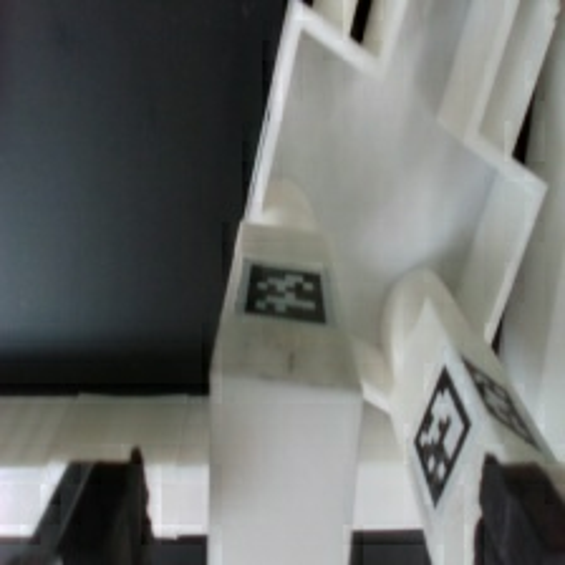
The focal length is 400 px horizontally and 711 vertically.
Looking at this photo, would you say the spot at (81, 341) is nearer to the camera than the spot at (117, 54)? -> No.
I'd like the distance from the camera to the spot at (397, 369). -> 158 mm.
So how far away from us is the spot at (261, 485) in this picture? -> 78 mm.
